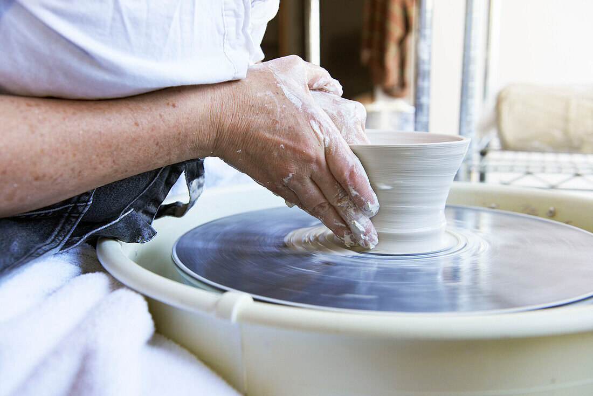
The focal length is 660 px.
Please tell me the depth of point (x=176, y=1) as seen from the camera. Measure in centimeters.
44.5 cm
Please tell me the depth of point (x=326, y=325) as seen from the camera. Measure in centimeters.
38.5 cm
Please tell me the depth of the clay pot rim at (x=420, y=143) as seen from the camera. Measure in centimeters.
56.6 cm
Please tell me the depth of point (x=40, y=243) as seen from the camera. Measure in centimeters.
47.9 cm
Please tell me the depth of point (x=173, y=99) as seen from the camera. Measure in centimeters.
47.4 cm
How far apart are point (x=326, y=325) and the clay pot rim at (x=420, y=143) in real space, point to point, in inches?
9.3 in
